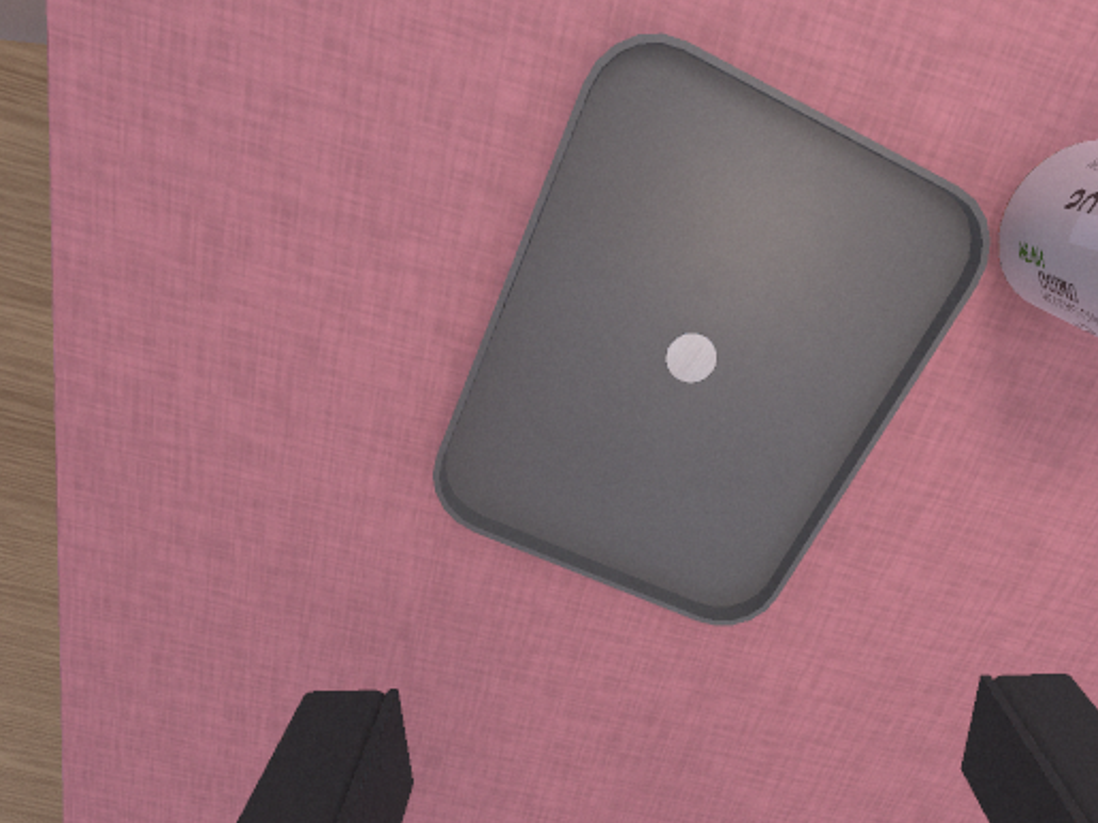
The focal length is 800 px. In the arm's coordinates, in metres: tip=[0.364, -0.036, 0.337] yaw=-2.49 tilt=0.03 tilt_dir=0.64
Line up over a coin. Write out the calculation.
Coin: pixel (691, 357)
Going straight down, the gripper lands at: (660, 333)
Offset right in the picture: about 0.014 m
Offset up in the picture: about -0.010 m
Picture right, in the arm's axes = (cos(yaw), sin(yaw)) = (cos(-2.49), sin(-2.49)) = (-0.795, -0.606)
Picture up, in the arm's axes = (-sin(yaw), cos(yaw)) = (0.606, -0.795)
Move = offset right * picture right + offset up * picture up = 0.014 * (-0.795, -0.606) + (-0.010) * (0.606, -0.795) = (-0.017, -0.001) m
Goal = tip + move = (0.364, -0.036) + (-0.017, -0.001) = (0.347, -0.037) m
Distance to move = sqrt((-0.017)^2 + (-0.001)^2) = 0.017 m
Lined up to begin with (within 0.02 m)? 0.017 < 0.02, so yes
